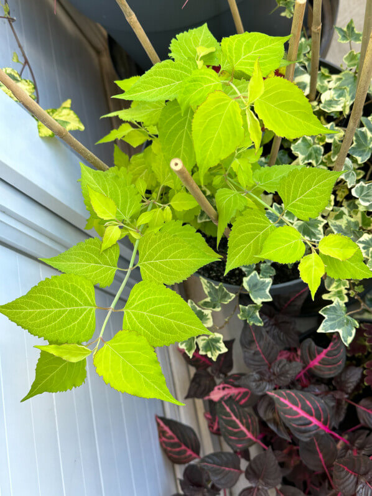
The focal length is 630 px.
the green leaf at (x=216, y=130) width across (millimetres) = 43
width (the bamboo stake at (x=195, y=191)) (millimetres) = 9
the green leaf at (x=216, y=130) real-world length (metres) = 0.07
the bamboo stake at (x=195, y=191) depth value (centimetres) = 56
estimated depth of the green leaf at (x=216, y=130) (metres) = 0.52
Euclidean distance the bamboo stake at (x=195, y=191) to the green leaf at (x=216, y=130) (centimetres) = 6
